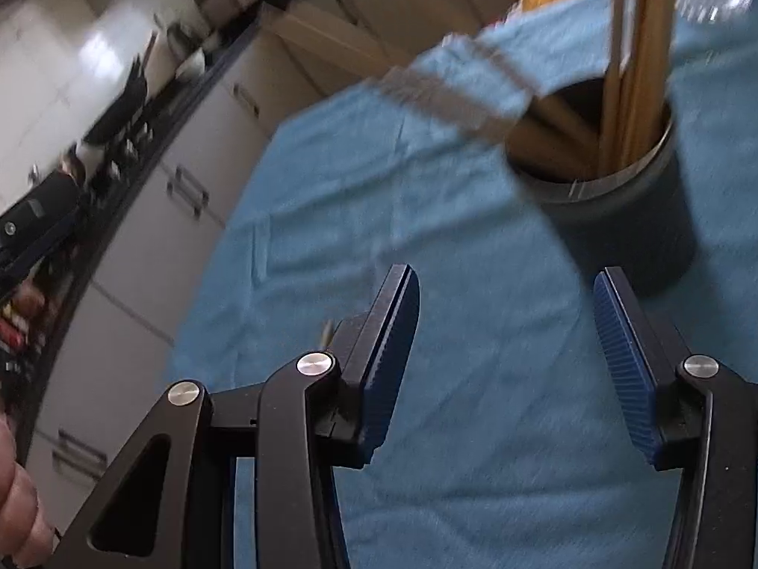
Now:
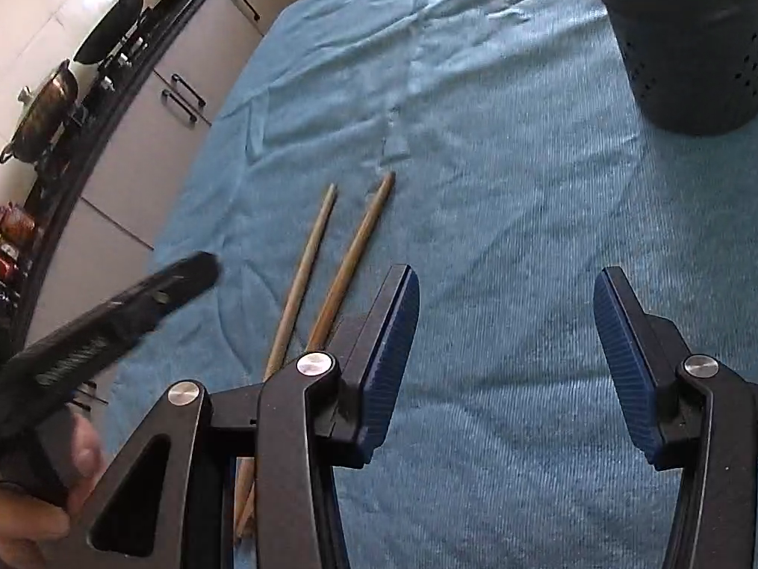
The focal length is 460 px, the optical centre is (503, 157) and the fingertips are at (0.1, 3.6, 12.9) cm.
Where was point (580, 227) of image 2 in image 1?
[525, 377]
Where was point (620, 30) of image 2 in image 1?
[550, 228]
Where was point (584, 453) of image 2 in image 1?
[521, 549]
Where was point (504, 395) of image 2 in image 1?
[464, 504]
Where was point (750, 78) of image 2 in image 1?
[665, 258]
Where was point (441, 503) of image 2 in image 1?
out of view
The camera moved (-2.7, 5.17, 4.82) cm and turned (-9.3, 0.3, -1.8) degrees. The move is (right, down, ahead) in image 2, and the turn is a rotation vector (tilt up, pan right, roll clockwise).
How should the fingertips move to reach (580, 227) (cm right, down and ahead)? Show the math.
Same point in image 1: (525, 377)
Lens distortion: too large to triangulate
Estimated depth ≈ 20.2 cm
Right of the camera = (x − centre x) × depth / focal length = (580 − 503) × 20.2 / 460 = 3.4 cm
Down from the camera = (y − centre y) × depth / focal length = (227 − 157) × 20.2 / 460 = 3.1 cm
Offset = (right, down, depth) − fingertips = (3.4, 3.1, 20.2) − (0.1, 3.6, 12.9) = (3.3, -0.5, 7.3) cm
Between the fingers? no
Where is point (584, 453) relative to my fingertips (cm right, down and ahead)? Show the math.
Same point in image 1: (521, 549)
Lens distortion: too large to triangulate
Estimated depth ≈ 14.1 cm
Right of the camera ≈ 3.0 cm
Down from the camera ≈ 10.8 cm
Offset = (right, down, depth) − fingertips = (3.0, 10.8, 14.1) − (0.1, 3.6, 12.9) = (2.9, 7.2, 1.2) cm
Between the fingers? no
